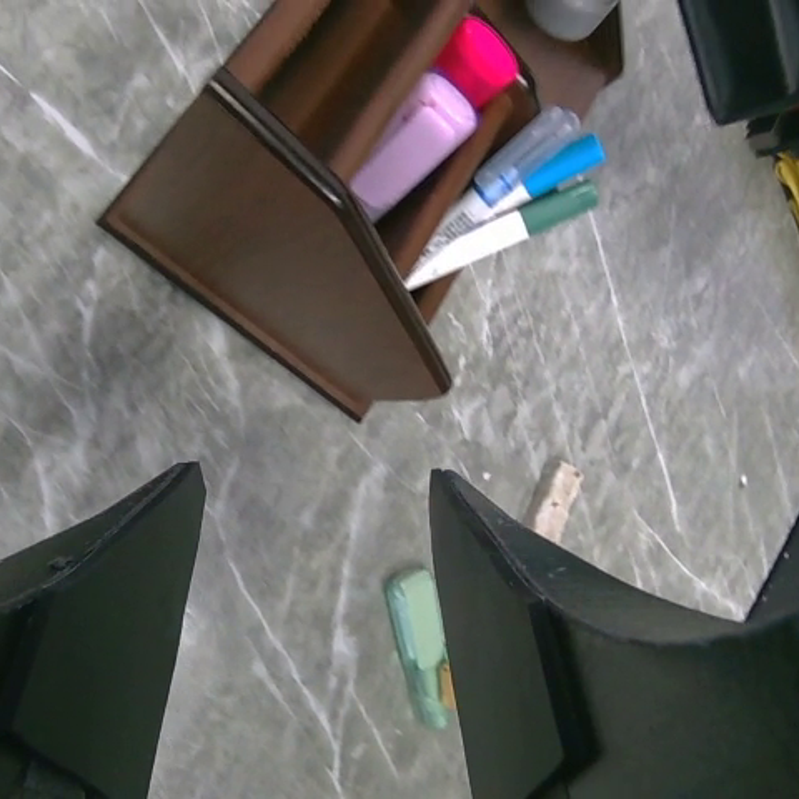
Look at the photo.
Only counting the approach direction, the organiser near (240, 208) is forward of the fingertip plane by 8.9 centimeters.
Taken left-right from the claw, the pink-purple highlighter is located 3.4 centimeters right.
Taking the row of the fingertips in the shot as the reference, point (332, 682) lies below it.
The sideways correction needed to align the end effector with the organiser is 2.5 centimeters left.
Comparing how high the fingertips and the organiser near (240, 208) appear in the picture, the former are lower.
